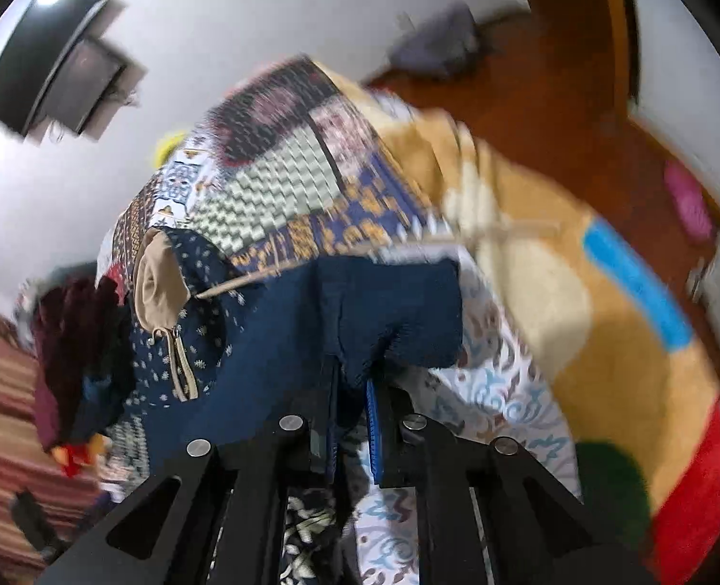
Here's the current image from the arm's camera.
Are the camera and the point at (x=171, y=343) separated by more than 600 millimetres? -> no
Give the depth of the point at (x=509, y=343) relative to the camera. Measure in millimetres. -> 129
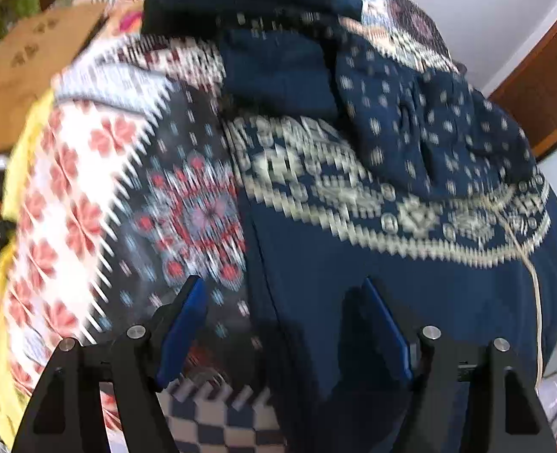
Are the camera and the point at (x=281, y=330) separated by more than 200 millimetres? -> no
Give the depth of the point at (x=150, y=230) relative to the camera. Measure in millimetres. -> 160
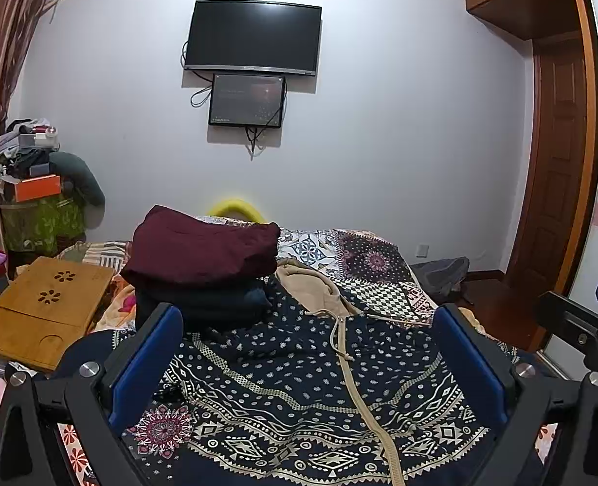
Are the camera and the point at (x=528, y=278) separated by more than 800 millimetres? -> yes
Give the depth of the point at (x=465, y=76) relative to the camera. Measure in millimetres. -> 1593
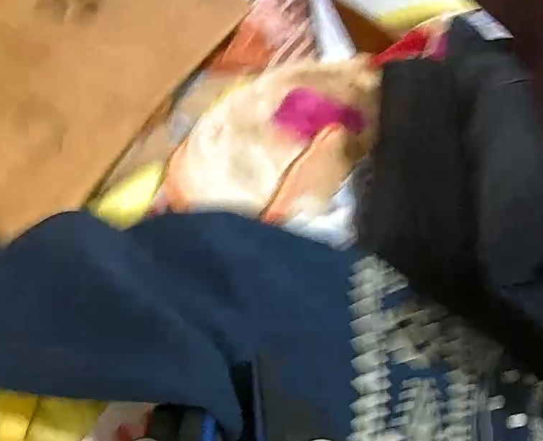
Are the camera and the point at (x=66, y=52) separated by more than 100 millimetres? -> yes
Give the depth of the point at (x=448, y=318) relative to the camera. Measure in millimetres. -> 214
